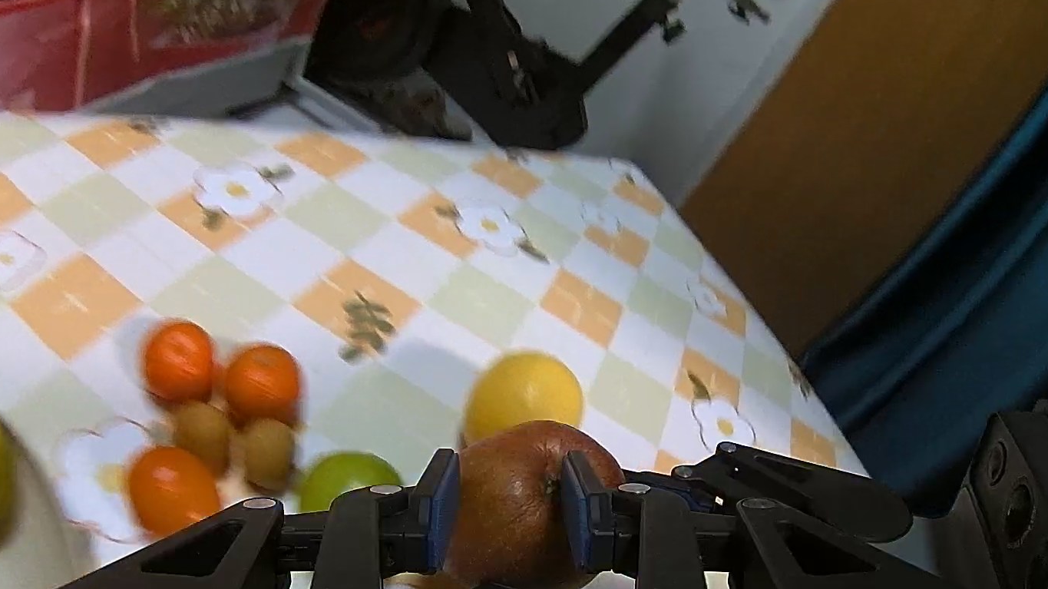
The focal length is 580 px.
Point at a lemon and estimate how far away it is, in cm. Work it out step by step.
Location: (525, 386)
Edges: (467, 402), (578, 383)
Apparent span = sqrt((578 - 467)**2 + (402 - 383)**2) = 113 px
Actual span ~ 5.3 cm
Distance from the camera = focal length * actual span / apparent span = 580 * 5.3 / 113 = 27.2 cm
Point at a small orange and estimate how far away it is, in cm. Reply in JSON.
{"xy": [265, 376], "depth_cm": 22.6}
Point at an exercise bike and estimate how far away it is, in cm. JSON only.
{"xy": [393, 19], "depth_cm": 115.6}
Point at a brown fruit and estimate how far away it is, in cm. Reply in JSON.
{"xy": [508, 535], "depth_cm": 15.3}
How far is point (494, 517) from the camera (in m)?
0.155
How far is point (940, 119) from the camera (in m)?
0.598
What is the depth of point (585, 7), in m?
1.237
